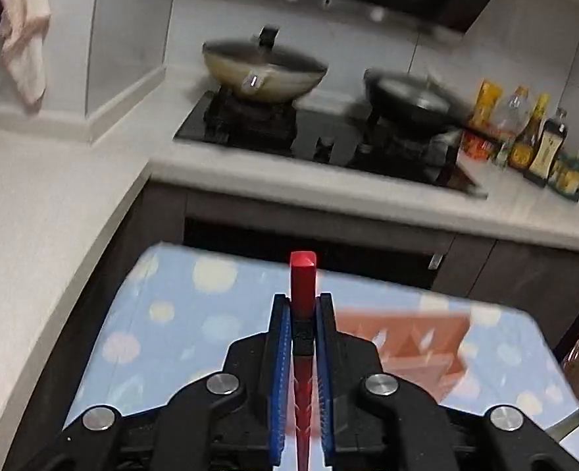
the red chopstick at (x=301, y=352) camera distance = 0.121 metres.
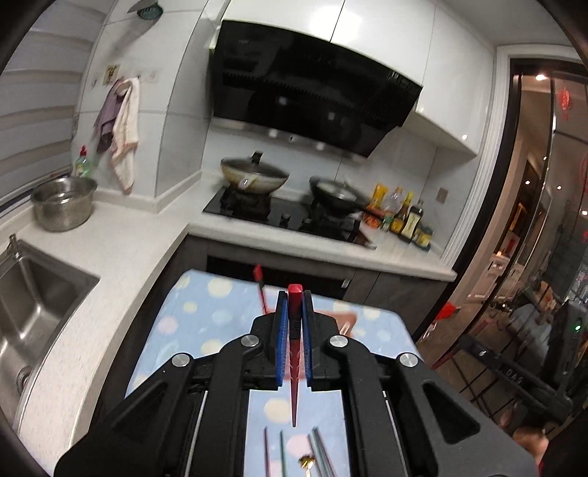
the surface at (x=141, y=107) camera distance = 0.529 metres.
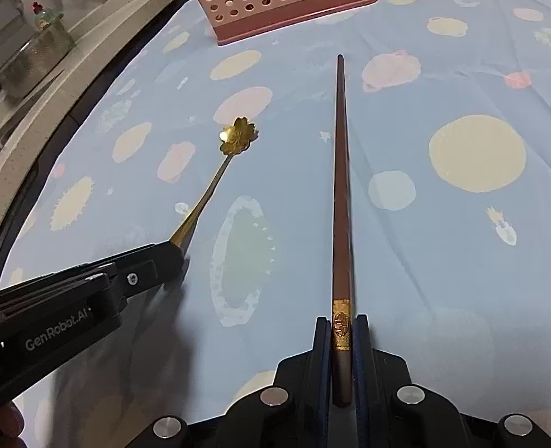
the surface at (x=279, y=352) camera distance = 0.137 metres.
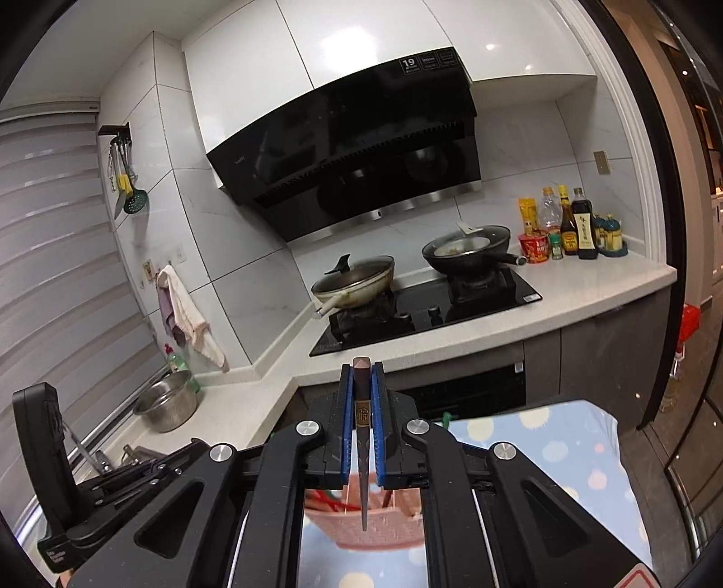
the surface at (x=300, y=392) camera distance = 0.845 metres.
